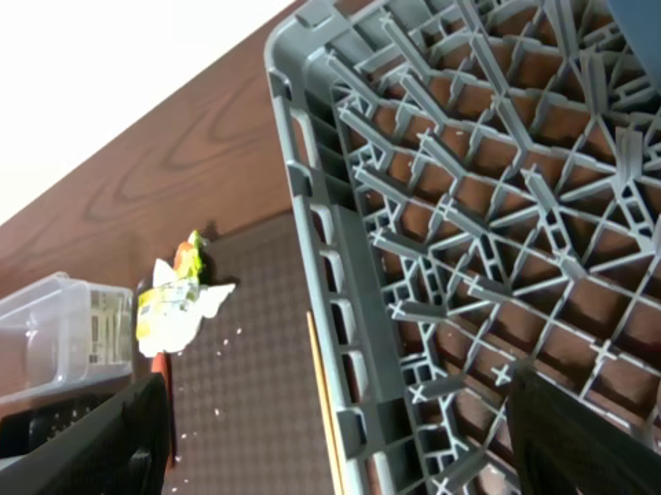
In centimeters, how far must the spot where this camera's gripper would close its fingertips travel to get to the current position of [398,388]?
27.1

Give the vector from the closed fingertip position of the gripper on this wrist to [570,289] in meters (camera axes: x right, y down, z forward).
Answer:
(0.164, -0.005, 0.208)

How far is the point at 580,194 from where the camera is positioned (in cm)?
30.8

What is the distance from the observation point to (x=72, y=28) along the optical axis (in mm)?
518

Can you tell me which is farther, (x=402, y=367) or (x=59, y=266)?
(x=59, y=266)

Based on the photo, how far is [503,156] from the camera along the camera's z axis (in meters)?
0.349

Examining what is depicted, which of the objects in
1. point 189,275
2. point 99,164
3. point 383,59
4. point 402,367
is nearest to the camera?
point 402,367

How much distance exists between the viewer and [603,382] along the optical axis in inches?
11.37

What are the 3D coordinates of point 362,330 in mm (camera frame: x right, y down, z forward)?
(25, 64, 341)

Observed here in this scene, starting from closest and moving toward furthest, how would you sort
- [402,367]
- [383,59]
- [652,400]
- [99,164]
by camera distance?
[652,400]
[402,367]
[383,59]
[99,164]

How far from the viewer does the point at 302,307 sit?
17.46 inches

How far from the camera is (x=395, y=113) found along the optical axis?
414mm

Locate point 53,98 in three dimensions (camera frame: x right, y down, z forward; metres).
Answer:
(-0.377, -0.204, 0.615)

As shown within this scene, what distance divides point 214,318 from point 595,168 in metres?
0.400

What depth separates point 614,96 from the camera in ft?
1.000

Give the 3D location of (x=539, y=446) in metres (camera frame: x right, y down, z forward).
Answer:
(0.040, 0.038, 0.084)

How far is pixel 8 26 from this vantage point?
0.504 metres

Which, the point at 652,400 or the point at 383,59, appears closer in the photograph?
the point at 652,400

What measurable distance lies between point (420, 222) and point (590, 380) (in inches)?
6.83

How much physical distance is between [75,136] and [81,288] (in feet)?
0.934

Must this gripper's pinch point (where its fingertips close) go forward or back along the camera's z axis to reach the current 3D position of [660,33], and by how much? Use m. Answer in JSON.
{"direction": "forward", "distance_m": 0.037}

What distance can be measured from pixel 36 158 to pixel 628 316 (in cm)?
82.5

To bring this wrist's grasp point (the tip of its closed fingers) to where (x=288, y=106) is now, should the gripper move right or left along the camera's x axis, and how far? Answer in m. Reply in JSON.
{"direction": "left", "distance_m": 0.038}

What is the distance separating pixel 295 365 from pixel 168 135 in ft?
1.255

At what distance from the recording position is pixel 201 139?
58.5cm

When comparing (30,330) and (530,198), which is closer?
(530,198)
